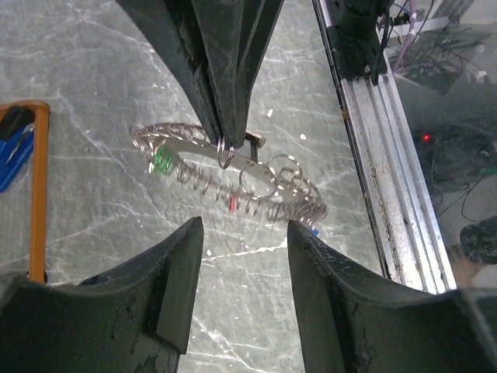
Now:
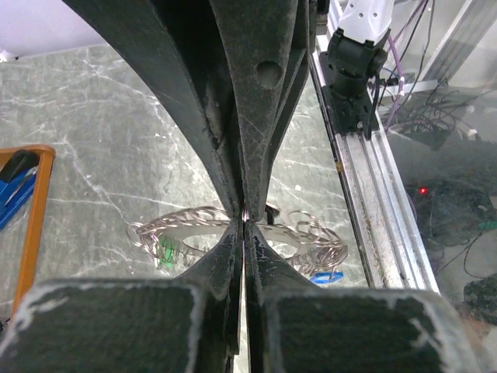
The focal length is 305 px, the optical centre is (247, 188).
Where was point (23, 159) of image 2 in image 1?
[18, 116]
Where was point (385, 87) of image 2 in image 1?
[392, 27]
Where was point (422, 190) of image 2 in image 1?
[426, 137]
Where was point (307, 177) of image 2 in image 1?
[312, 125]
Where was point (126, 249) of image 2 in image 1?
[133, 204]
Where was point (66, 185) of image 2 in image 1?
[65, 141]
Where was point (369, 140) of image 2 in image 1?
[376, 85]
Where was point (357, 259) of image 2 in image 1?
[362, 206]
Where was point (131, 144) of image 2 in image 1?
[128, 96]
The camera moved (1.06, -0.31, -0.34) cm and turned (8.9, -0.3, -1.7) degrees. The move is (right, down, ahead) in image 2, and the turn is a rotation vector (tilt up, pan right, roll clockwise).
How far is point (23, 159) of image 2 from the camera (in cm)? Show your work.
Same point in image 1: (18, 116)
Lens distortion: small
Without the rotation = (18, 116) rotated by (-8.9, 0.3, 1.7) degrees = (28, 158)
Disparity in x = 28 - 23 = 5 px, too small to triangulate
Estimated depth ≈ 52.8 cm
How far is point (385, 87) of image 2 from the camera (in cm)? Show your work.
Same point in image 1: (392, 27)
Lens distortion: small
Without the rotation = (392, 27) rotated by (-8.9, 0.3, 1.7) degrees = (388, 87)
Disparity in x = 388 - 385 = 3 px, too small to triangulate
Estimated depth ≈ 57.0 cm
